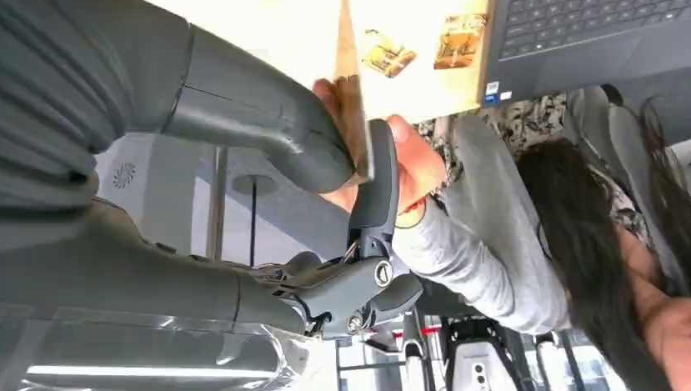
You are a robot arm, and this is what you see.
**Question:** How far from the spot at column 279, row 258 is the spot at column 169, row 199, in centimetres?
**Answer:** 271.4 centimeters

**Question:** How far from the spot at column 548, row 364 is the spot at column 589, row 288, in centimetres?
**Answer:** 124.2 centimeters

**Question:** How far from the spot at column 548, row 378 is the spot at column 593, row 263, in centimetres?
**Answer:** 126.3 centimeters

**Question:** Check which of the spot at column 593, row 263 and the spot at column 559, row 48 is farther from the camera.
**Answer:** the spot at column 593, row 263

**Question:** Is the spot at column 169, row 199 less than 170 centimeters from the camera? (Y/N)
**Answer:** Y

